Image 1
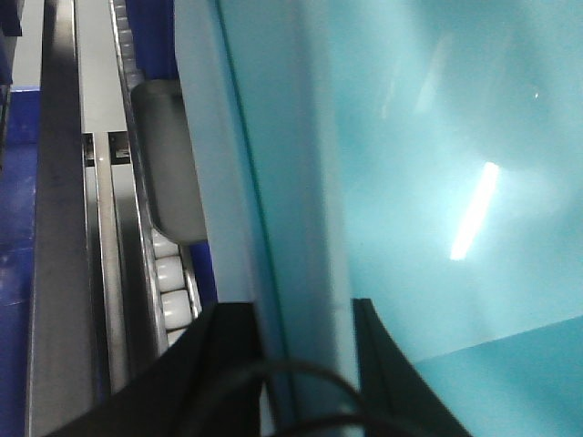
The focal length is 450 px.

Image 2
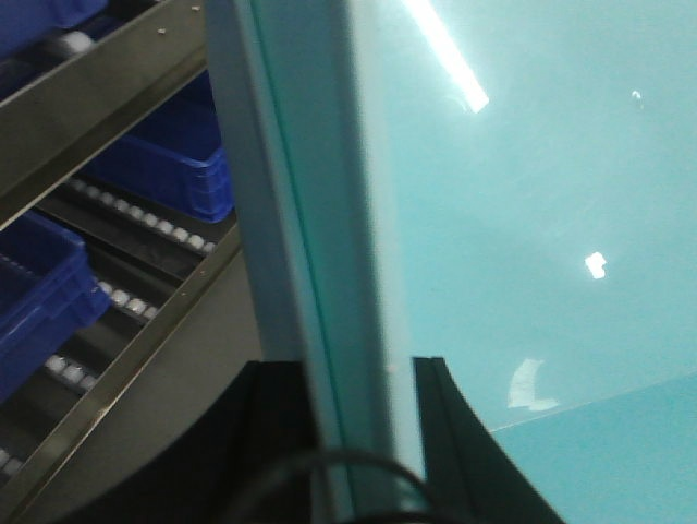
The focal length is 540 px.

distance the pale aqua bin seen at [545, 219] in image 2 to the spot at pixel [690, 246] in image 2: 71 millimeters
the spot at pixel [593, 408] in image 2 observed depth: 224 millimeters
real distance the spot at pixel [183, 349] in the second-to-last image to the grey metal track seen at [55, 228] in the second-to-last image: 330 millimeters
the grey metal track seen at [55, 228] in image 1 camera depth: 371 millimeters
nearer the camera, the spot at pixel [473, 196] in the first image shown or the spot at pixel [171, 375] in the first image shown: the spot at pixel [171, 375] in the first image shown
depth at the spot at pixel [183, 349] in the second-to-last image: 85 millimeters
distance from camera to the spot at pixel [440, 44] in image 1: 223 millimeters
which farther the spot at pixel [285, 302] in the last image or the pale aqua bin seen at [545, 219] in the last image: the pale aqua bin seen at [545, 219] in the last image
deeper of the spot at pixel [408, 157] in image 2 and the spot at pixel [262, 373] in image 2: the spot at pixel [408, 157] in image 2
